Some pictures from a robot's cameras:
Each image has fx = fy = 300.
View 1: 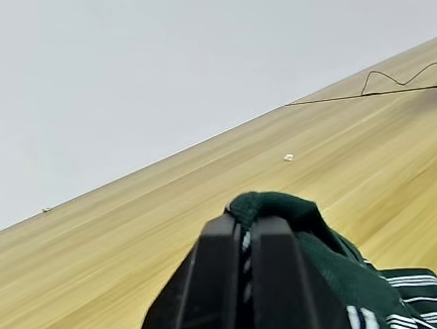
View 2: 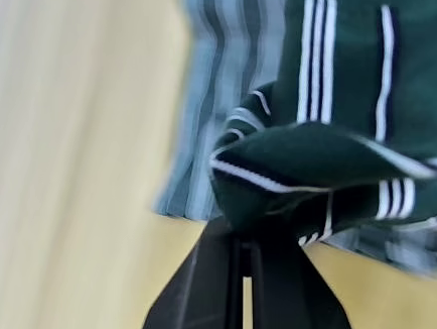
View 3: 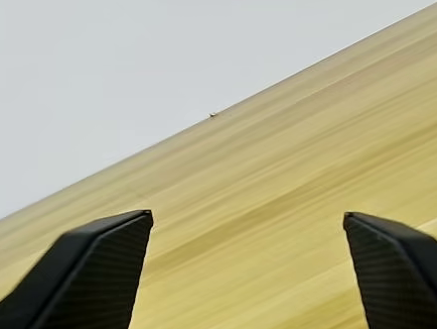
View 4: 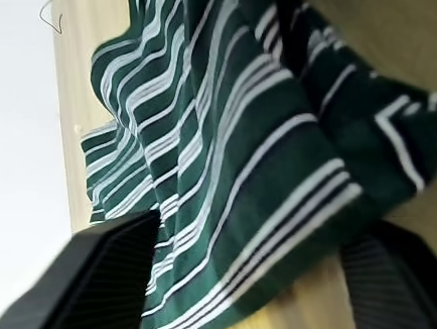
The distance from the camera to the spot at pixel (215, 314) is 13.4 centimeters.
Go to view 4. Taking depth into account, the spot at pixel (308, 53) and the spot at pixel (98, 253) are 8.6 centimeters apart.
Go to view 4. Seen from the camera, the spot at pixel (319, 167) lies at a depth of 8.6 centimeters.
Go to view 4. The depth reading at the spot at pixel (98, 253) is 6.5 centimeters.
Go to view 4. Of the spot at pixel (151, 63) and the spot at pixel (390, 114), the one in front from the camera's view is the spot at pixel (390, 114).
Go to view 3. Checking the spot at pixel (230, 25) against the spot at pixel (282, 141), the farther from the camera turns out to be the spot at pixel (230, 25).
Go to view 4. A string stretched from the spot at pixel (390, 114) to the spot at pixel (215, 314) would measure 10.8 centimeters.
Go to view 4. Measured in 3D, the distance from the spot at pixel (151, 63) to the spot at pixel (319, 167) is 16.7 centimeters.
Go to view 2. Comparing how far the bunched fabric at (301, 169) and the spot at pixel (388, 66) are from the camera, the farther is the spot at pixel (388, 66).
